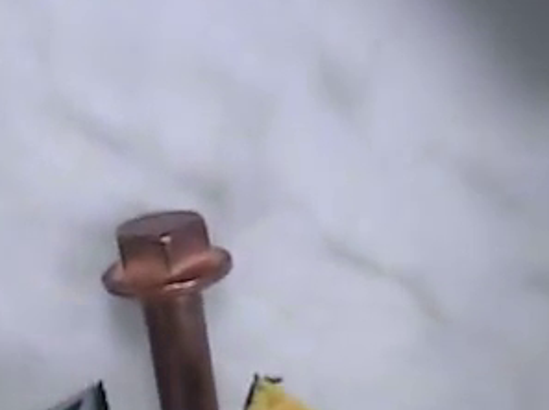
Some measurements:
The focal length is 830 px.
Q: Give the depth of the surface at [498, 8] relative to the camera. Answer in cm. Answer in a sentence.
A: The z-distance from the camera to the surface at [498, 8] is 14.2 centimetres.
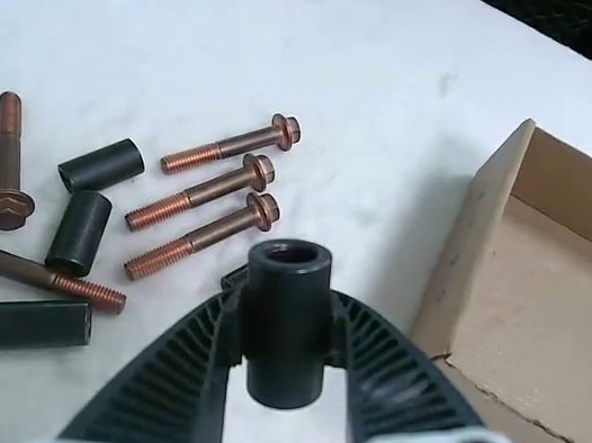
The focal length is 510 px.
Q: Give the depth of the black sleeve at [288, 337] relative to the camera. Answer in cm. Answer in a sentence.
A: The z-distance from the camera to the black sleeve at [288, 337] is 12.1 centimetres.
